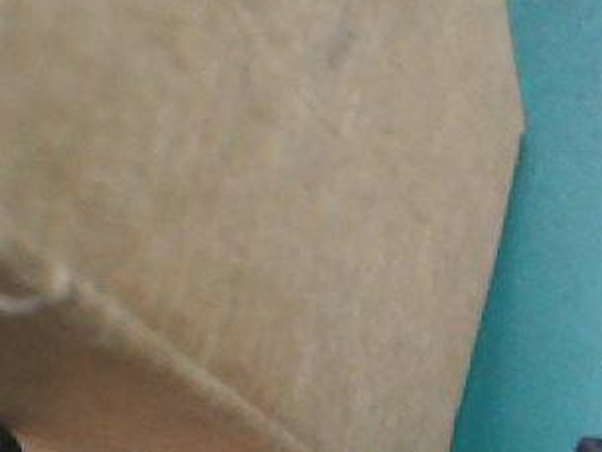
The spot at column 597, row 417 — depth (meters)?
0.219m
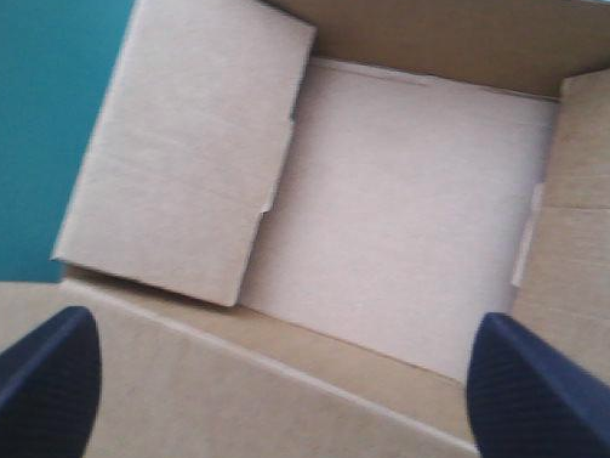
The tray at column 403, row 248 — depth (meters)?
0.376m
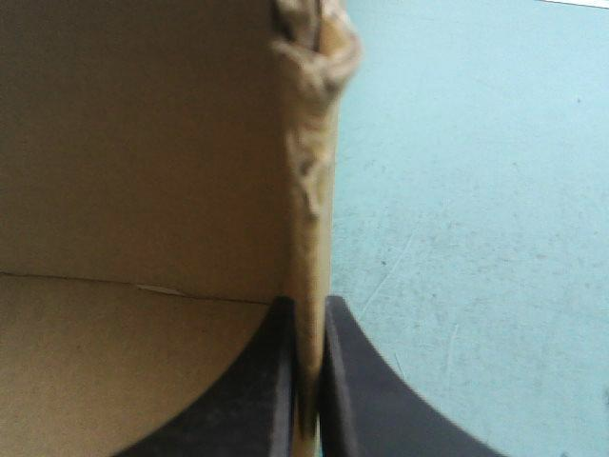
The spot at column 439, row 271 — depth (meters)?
0.260m
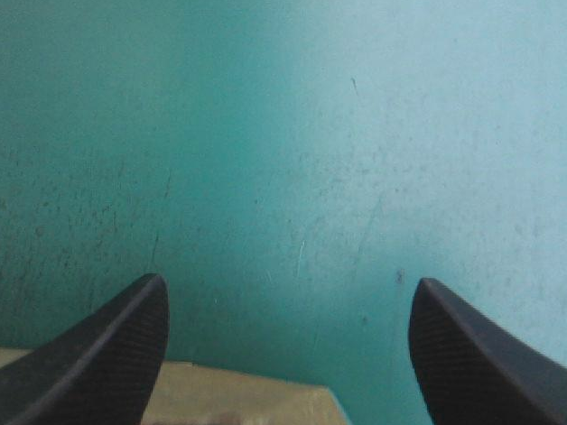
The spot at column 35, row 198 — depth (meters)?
0.406m
